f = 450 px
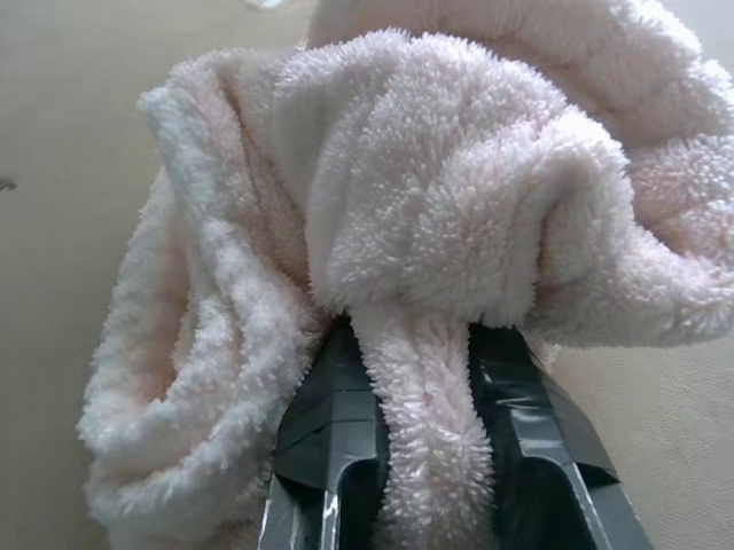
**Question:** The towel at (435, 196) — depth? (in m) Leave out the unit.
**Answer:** 0.060

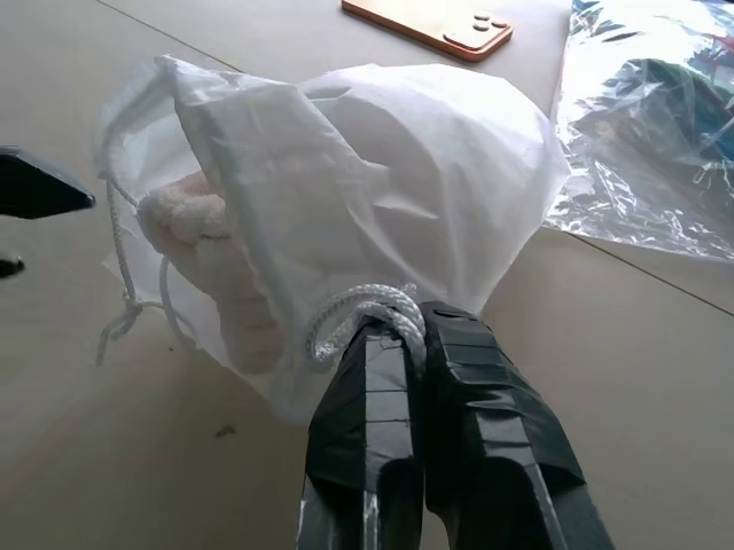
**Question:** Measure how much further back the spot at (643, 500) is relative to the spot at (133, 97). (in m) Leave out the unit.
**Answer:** 0.040

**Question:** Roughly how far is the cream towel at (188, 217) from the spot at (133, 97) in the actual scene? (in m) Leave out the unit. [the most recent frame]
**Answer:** 0.047

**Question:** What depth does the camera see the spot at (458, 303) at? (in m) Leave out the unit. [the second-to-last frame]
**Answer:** 0.062

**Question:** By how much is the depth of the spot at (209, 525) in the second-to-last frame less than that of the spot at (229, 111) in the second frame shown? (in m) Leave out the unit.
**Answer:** 0.047

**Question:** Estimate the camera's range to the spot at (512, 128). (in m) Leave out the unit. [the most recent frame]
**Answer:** 0.179

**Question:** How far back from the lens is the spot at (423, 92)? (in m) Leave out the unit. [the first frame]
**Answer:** 0.062

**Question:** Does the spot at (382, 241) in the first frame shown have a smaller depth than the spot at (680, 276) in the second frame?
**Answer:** yes

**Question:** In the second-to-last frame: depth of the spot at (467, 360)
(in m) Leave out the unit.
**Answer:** 0.063

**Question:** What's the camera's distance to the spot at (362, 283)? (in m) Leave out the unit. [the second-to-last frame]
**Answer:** 0.065

